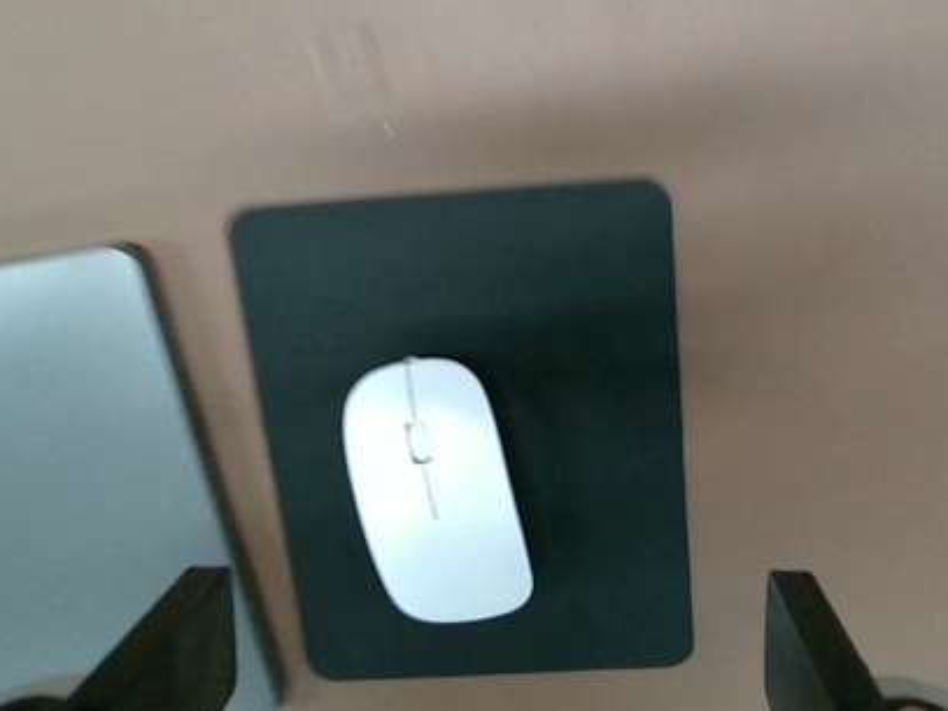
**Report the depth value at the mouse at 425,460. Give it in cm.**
around 33.1 cm

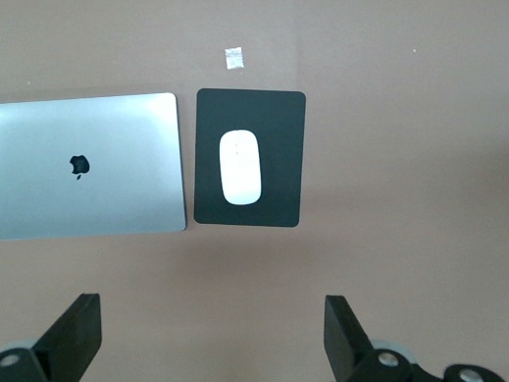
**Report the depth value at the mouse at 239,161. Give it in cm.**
around 56.1 cm

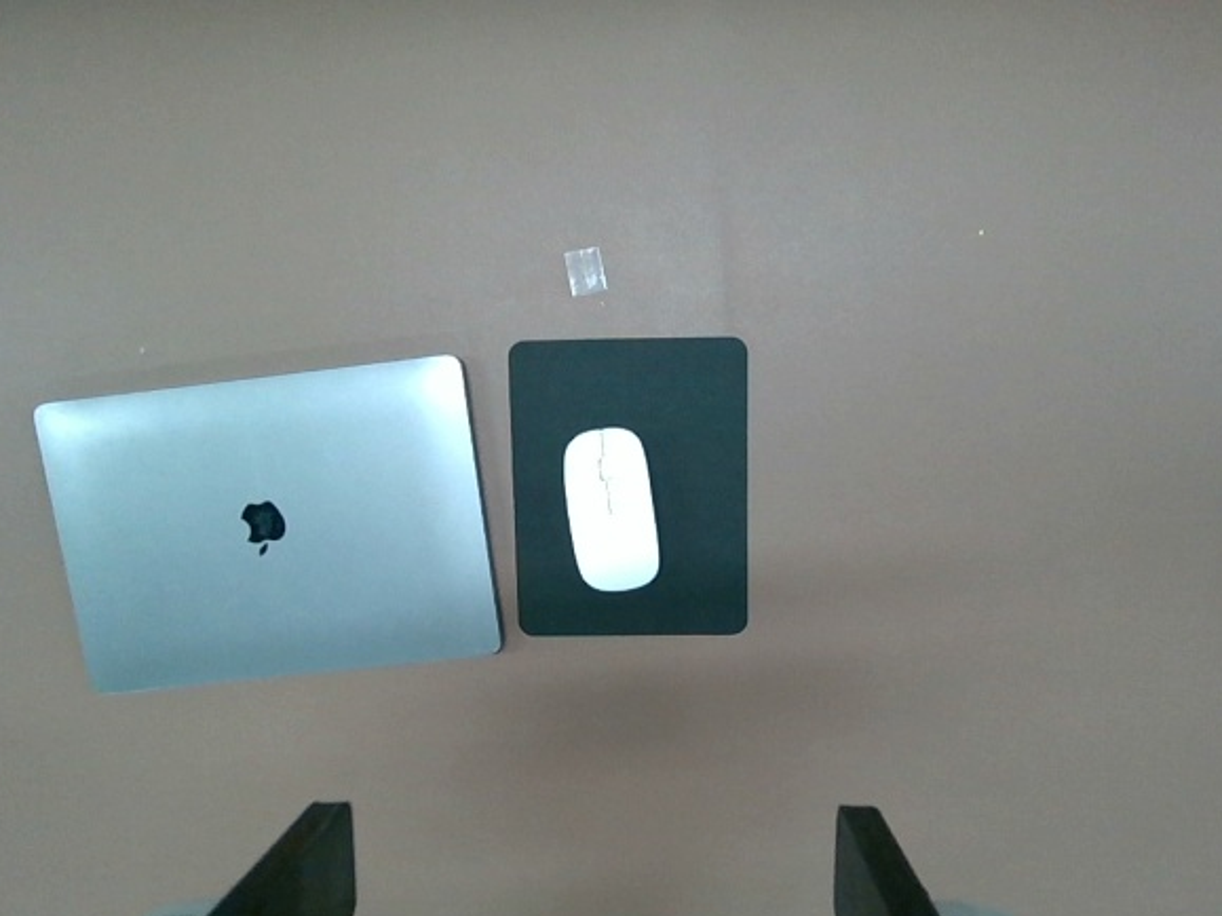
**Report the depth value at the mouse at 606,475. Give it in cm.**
around 55.2 cm

